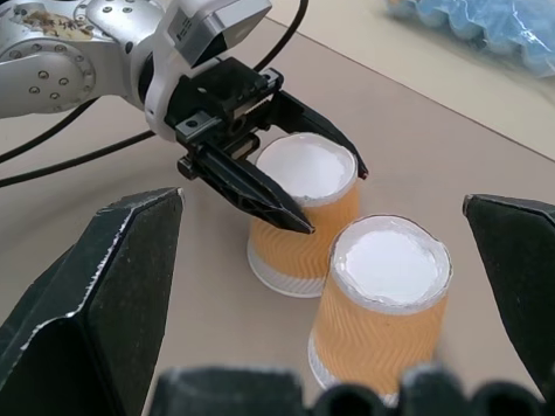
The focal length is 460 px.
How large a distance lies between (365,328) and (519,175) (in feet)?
0.721

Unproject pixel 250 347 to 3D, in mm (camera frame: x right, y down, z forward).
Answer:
(-14, 74, 252)

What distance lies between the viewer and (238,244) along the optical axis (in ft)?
0.986

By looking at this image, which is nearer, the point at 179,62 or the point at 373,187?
the point at 179,62

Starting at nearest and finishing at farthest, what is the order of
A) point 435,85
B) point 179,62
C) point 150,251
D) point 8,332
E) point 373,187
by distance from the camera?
point 8,332
point 150,251
point 179,62
point 373,187
point 435,85

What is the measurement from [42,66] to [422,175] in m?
0.266

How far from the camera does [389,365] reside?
0.219m

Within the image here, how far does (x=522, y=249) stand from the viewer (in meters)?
0.080

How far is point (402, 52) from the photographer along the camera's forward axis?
1.629 feet

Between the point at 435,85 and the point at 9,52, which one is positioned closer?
the point at 9,52

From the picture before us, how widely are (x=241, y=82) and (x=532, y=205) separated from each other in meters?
0.208

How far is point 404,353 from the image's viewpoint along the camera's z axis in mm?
215

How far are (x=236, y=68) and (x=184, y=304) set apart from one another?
14.1 centimetres

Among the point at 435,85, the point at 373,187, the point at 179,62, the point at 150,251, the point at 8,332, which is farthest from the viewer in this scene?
the point at 435,85

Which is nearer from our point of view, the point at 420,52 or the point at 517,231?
the point at 517,231

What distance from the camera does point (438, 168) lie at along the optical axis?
14.02 inches

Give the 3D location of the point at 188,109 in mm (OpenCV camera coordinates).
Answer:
(-50, -57, 262)

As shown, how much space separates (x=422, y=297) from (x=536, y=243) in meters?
0.125

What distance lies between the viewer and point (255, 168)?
0.248 meters

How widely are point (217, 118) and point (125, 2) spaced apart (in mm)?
102

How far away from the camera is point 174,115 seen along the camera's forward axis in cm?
26.7

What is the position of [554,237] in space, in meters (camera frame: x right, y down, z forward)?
(0.043, 0.005, 0.071)

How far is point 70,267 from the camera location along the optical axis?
0.065 meters
